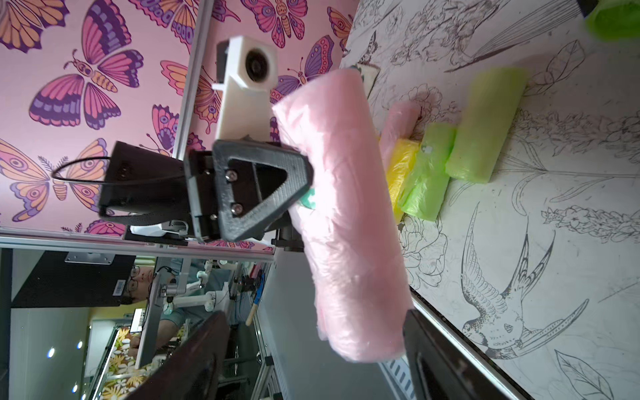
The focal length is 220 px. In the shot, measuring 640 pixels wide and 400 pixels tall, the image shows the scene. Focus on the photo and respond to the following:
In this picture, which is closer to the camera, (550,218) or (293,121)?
(293,121)

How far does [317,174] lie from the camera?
0.374 feet

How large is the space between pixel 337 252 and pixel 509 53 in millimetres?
379

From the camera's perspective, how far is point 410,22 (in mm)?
471

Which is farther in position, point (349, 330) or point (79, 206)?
point (79, 206)

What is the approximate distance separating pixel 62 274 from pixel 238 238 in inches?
36.53

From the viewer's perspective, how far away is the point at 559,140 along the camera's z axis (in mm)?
249

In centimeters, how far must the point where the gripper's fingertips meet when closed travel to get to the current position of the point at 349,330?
3.1

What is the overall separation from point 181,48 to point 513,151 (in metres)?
0.750

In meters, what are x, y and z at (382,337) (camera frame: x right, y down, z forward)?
(0.035, 0.067, 0.114)

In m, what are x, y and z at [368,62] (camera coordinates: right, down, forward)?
(0.140, -0.320, 0.577)

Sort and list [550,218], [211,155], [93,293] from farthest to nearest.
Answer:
[93,293], [550,218], [211,155]

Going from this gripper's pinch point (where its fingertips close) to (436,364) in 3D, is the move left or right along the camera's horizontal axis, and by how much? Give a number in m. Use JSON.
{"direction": "right", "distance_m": 0.038}

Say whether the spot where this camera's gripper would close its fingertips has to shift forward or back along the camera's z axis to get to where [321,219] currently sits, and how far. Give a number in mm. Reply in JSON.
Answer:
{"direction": "forward", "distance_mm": 24}

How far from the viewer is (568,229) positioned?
0.232 meters

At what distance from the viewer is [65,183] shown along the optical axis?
23.46 inches

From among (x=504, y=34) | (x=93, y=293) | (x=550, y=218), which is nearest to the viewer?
(x=550, y=218)

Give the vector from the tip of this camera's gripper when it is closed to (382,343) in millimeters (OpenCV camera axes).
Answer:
(34, 19, 19)

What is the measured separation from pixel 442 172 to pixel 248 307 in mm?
1066

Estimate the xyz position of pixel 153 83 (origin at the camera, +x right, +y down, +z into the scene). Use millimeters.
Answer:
(-428, -278, 598)

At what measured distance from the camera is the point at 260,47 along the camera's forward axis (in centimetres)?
17.2

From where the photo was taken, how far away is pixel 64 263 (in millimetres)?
709

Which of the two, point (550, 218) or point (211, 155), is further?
point (550, 218)

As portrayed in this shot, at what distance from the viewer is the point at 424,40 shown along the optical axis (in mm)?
433

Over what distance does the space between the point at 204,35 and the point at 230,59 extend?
56.5cm

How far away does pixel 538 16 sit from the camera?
11.19 inches

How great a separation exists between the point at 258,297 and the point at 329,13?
101.4 centimetres
